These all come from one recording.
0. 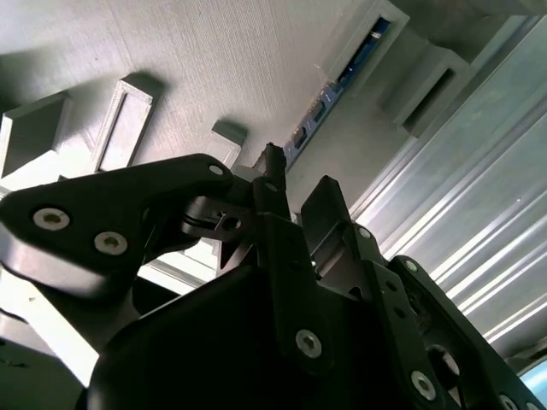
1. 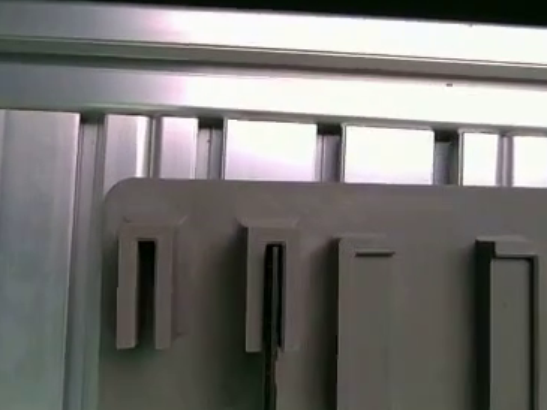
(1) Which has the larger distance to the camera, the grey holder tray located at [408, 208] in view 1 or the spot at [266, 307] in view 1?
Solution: the grey holder tray located at [408, 208] in view 1
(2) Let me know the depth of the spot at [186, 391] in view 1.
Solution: 0.187 meters
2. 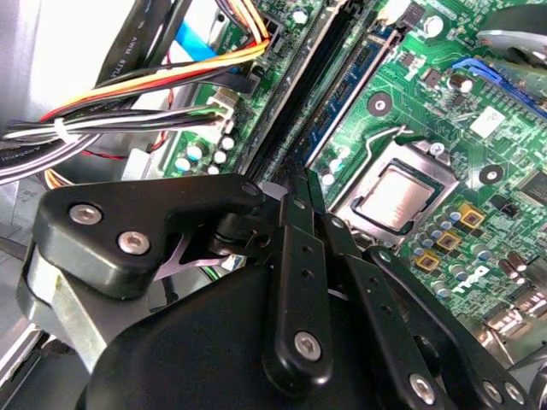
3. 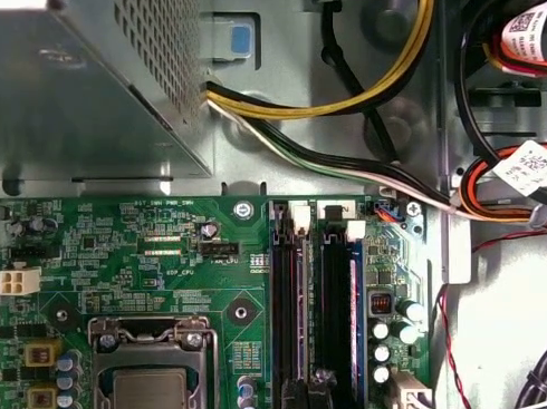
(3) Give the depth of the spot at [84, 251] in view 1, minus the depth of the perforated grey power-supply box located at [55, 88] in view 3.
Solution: 0.115 meters
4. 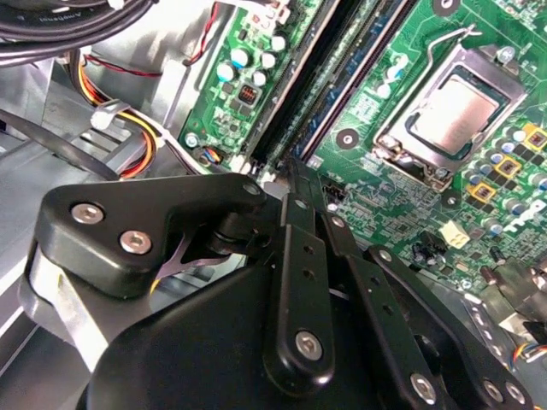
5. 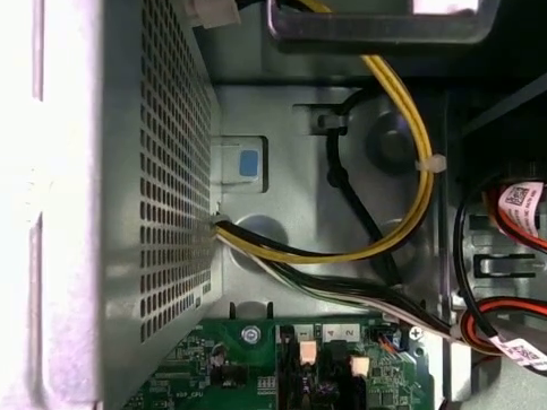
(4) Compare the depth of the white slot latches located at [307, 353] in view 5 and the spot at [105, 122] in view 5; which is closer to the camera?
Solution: the spot at [105, 122] in view 5
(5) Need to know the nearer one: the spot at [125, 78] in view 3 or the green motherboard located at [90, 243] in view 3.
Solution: the spot at [125, 78] in view 3
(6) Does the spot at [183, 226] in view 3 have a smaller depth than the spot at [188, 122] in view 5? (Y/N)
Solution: N
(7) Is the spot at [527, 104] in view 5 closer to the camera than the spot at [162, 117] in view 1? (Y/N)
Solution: Y
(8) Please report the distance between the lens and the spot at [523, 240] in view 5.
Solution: 0.142 meters
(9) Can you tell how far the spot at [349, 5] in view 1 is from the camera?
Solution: 0.906 meters
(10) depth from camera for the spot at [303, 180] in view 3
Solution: 0.199 meters
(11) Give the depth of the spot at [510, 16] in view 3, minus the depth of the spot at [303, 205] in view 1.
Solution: -0.049 meters
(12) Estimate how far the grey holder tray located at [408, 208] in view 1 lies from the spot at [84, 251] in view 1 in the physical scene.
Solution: 0.105 meters
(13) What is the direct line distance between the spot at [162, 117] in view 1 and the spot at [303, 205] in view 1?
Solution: 0.054 meters
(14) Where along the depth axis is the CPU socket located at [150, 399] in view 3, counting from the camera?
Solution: 0.178 meters
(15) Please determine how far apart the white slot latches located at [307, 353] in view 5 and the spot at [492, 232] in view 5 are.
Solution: 0.104 meters
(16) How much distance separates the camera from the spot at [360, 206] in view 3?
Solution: 0.191 meters
